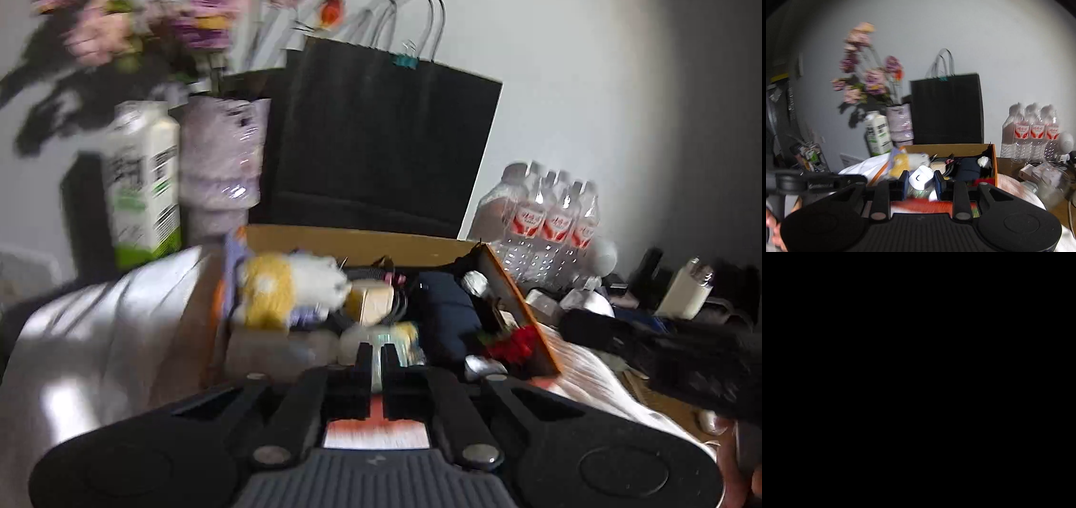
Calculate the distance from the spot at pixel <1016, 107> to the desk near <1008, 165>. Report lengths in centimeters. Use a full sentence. Taking depth into account, the spot at pixel <1016, 107> and the desk near <1008, 165> are 21.4 centimetres apart.
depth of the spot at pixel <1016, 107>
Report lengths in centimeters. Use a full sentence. Measured from the camera, the spot at pixel <1016, 107> is 42.5 centimetres away.
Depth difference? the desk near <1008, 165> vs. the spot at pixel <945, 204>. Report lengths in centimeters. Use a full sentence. The depth gap between the spot at pixel <945, 204> and the farther desk near <1008, 165> is 19.4 centimetres.
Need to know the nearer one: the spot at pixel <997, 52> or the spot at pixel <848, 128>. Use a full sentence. Checking the spot at pixel <997, 52> against the spot at pixel <848, 128>, the one with less depth is the spot at pixel <997, 52>.
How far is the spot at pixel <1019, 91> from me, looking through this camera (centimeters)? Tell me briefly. The depth of the spot at pixel <1019, 91> is 39.6 centimetres.
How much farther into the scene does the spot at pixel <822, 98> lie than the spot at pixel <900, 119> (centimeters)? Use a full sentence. The offset in depth of the spot at pixel <822, 98> relative to the spot at pixel <900, 119> is 49.2 centimetres.
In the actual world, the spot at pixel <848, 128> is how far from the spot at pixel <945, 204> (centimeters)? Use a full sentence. A straight line from the spot at pixel <848, 128> to the spot at pixel <945, 204> would be 95.9 centimetres long.
